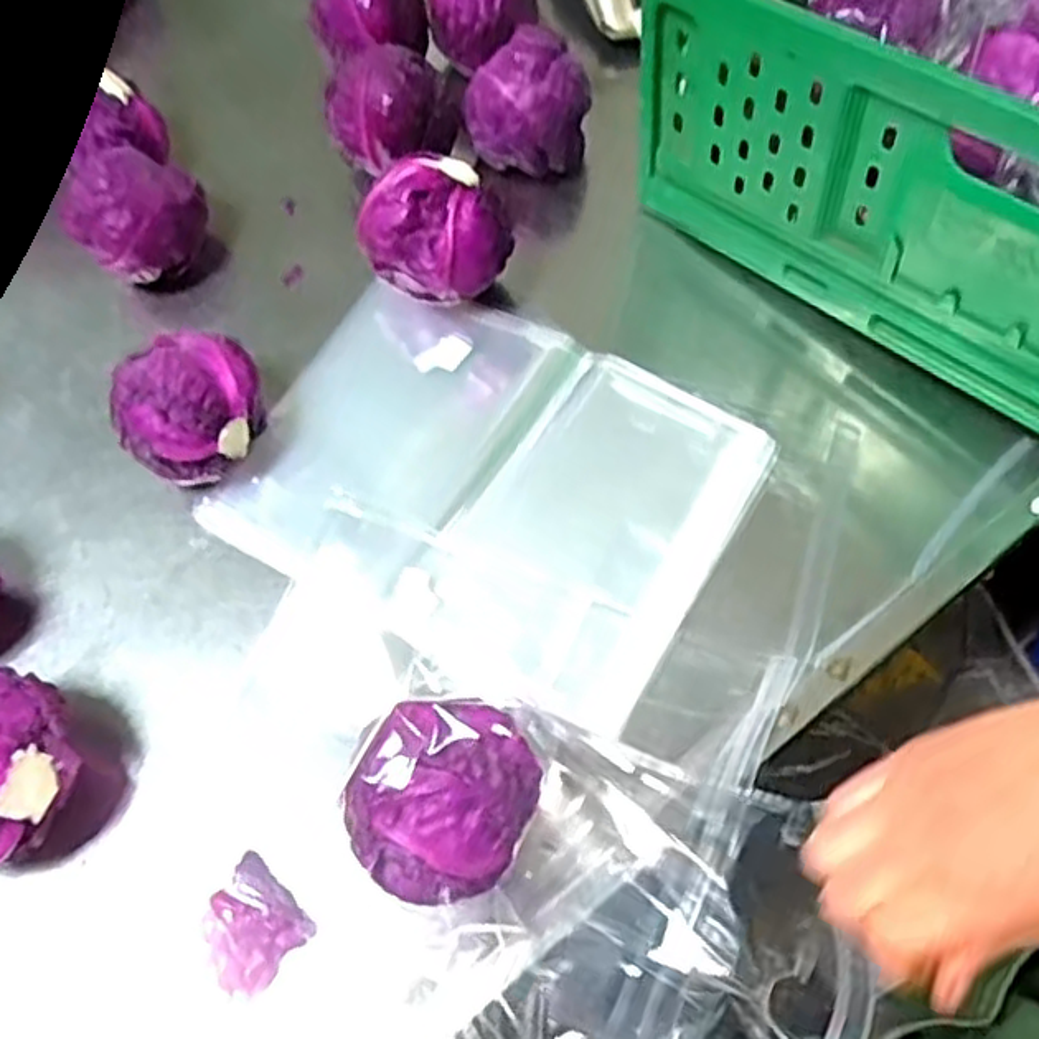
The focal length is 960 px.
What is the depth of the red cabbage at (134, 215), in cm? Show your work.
Edge pixels: (60, 215), (208, 215)
True size ≈ 11.6 cm
Size in the image = 208 - 60 = 148 px
Distance = focal length × true size / size in the image = 960 × 11.6 / 148 = 75.2 cm
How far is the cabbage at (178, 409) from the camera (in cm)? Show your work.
Edge pixels: (187, 331), (188, 488)
True size ≈ 11.0 cm
Size in the image = √((188 - 187)² + (488 - 331)²) = 157 px
Distance = focal length × true size / size in the image = 960 × 11.0 / 157 = 67.3 cm
